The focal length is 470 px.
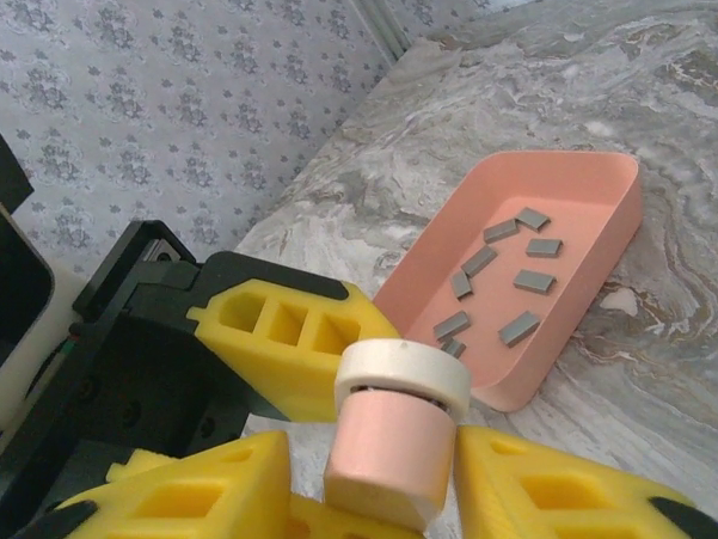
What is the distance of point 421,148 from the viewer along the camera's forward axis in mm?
542

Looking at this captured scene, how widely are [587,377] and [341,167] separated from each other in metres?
0.453

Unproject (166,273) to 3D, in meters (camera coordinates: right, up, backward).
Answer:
(-0.051, -0.001, -0.123)

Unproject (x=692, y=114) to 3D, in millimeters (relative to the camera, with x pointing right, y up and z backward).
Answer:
(244, 114, -335)

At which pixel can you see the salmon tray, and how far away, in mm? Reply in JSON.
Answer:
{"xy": [605, 179], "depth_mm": 310}

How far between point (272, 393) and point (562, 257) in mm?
253

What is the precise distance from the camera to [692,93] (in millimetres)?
347

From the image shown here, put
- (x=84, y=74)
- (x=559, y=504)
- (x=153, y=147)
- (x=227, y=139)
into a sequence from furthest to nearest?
(x=227, y=139)
(x=153, y=147)
(x=84, y=74)
(x=559, y=504)

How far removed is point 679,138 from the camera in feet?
1.077

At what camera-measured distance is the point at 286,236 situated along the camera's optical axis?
60.4cm

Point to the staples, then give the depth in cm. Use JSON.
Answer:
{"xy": [539, 282], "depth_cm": 31.1}

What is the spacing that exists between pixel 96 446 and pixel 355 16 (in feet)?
2.772

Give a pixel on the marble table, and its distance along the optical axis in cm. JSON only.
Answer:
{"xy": [652, 71], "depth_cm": 39.0}

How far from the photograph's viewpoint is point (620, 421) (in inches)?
9.24

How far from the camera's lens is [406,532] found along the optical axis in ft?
0.301

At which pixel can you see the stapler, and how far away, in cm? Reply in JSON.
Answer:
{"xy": [396, 446], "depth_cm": 7.8}

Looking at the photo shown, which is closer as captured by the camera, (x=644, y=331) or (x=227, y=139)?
(x=644, y=331)

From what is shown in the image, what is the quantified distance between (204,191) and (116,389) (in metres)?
0.627

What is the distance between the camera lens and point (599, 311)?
0.281 meters

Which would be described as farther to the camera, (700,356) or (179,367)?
(700,356)

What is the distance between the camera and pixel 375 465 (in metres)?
0.077
